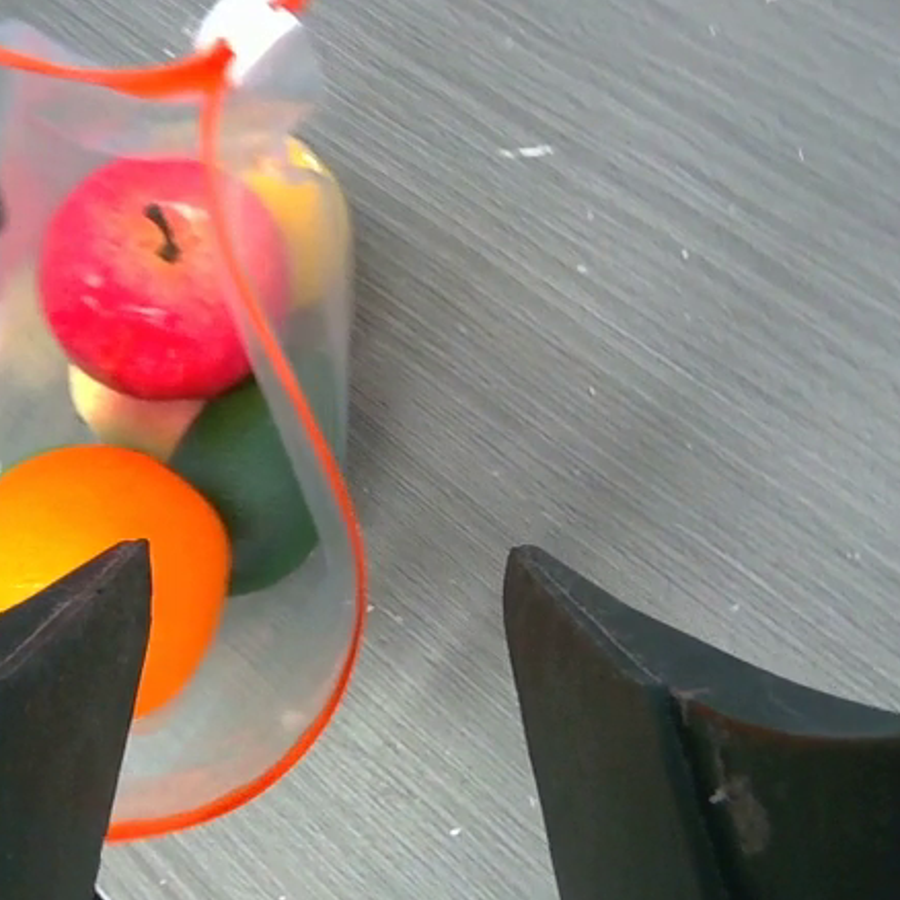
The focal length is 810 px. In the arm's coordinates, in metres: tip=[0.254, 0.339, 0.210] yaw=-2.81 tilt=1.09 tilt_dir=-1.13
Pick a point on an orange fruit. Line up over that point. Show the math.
Orange fruit: at (56, 508)
Spot straight below the gripper: (427, 602)
Gap right in the picture ≈ -0.078 m
Gap up in the picture ≈ 0.017 m
Picture right, in the arm's axes = (cos(yaw), sin(yaw)) = (cos(-2.81), sin(-2.81)) = (-0.946, -0.326)
Picture up, in the arm's axes = (-sin(yaw), cos(yaw)) = (0.326, -0.946)
Move = gap right · picture right + gap up · picture up = -0.078 · (-0.946, -0.326) + 0.017 · (0.326, -0.946) = (0.079, 0.009) m
New position = tip + move = (0.254, 0.339) + (0.079, 0.009) = (0.333, 0.348) m
Distance to move = √(0.079² + 0.009²) = 0.080 m
Lined up before moving (within 0.02 m)? 0.080 ≥ 0.02, so no
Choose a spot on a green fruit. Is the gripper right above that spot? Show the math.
Green fruit: at (231, 455)
Spot straight below the gripper: (427, 602)
Gap right in the picture ≈ -0.049 m
Gap up in the picture ≈ 0.040 m
Picture right, in the arm's axes = (cos(yaw), sin(yaw)) = (cos(-2.81), sin(-2.81)) = (-0.946, -0.326)
Picture up, in the arm's axes = (-sin(yaw), cos(yaw)) = (0.326, -0.946)
Move = gap right · picture right + gap up · picture up = -0.049 · (-0.946, -0.326) + 0.040 · (0.326, -0.946) = (0.059, -0.022) m
New position = tip + move = (0.254, 0.339) + (0.059, -0.022) = (0.313, 0.317) m
Distance to move = √(0.059² + (-0.022)²) = 0.063 m
Lined up (within 0.02 m)? 0.063 ≥ 0.02, so no
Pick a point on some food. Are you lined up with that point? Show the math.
Food: at (130, 272)
Spot straight below the gripper: (427, 602)
Gap right in the picture ≈ -0.072 m
Gap up in the picture ≈ 0.090 m
Picture right, in the arm's axes = (cos(yaw), sin(yaw)) = (cos(-2.81), sin(-2.81)) = (-0.946, -0.326)
Picture up, in the arm's axes = (-sin(yaw), cos(yaw)) = (0.326, -0.946)
Move = gap right · picture right + gap up · picture up = -0.072 · (-0.946, -0.326) + 0.090 · (0.326, -0.946) = (0.097, -0.062) m
New position = tip + move = (0.254, 0.339) + (0.097, -0.062) = (0.351, 0.277) m
Distance to move = √(0.097² + (-0.062)²) = 0.115 m
Lined up (within 0.02 m)? 0.115 ≥ 0.02, so no
